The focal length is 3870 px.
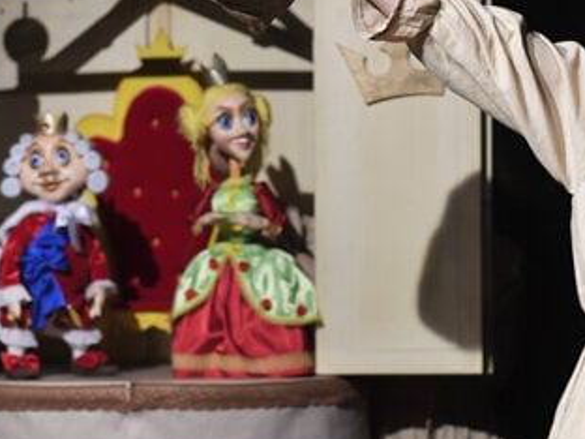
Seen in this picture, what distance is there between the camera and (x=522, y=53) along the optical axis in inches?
224

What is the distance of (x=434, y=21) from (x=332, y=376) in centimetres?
309

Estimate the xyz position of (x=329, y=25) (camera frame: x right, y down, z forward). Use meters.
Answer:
(0.08, -0.43, 8.62)

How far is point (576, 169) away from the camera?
579 cm

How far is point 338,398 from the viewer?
8.61 m

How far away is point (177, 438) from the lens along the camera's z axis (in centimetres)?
841

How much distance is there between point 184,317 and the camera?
8828 mm

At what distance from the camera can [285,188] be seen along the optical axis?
31.4ft

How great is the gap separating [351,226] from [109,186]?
1136mm

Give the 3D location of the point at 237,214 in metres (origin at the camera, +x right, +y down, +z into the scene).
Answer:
(-0.13, -0.01, 8.79)

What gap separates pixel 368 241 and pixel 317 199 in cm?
15

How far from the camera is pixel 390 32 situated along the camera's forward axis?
563 centimetres

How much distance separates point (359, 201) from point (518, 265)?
2.34ft

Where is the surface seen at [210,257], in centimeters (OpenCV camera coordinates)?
(-19, 9, 885)

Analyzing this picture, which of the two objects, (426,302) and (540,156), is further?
(426,302)

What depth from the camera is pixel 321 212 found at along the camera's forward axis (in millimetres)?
8629

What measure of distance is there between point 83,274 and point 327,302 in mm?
609

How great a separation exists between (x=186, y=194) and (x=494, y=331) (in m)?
0.94

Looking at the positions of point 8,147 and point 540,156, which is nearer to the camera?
point 540,156

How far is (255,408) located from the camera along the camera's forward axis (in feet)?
27.7
